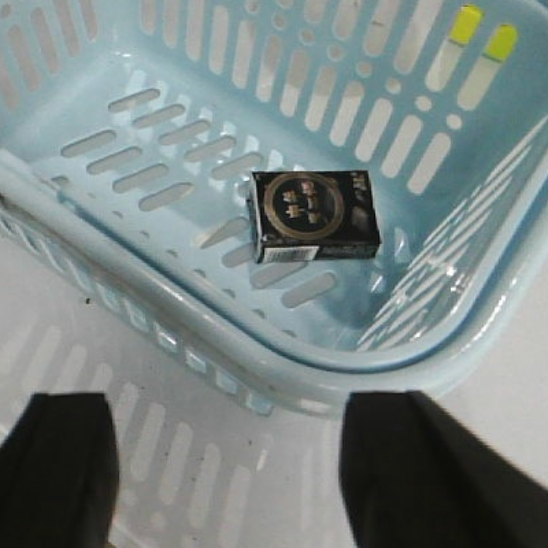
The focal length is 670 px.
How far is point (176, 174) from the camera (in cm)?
44.0
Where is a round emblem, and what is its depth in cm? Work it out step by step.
Location: (315, 215)
Opposite edges: (265, 206), (343, 206)
Size in the image = 343 - 265 = 78 px
Physical size ≈ 4.7 cm
Depth = focal length · physical size / size in the image = 670 · 4.7 / 78 = 40.4 cm
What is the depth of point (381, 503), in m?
0.088
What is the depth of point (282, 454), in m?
0.374
